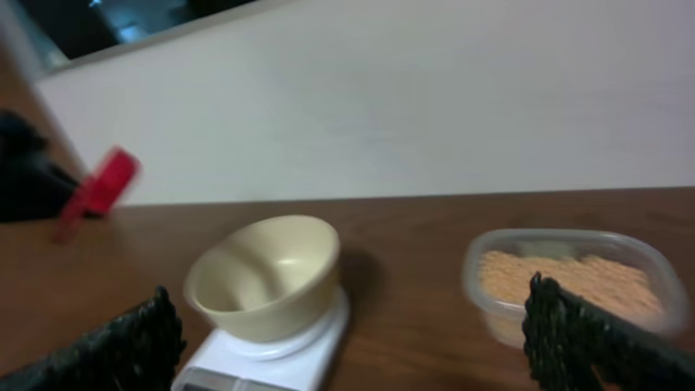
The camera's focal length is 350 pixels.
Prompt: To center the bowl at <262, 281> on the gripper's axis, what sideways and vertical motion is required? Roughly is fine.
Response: Move the gripper 0.11 metres left and 0.21 metres down.

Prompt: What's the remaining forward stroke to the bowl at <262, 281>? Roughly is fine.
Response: Roughly 0.29 metres.

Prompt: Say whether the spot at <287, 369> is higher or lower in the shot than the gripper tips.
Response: The spot at <287, 369> is lower in the shot.

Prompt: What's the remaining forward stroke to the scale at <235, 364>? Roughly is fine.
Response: Roughly 0.19 metres.

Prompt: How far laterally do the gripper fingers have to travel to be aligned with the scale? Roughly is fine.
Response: 0.12 metres left, roughly.

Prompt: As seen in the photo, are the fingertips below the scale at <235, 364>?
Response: No.

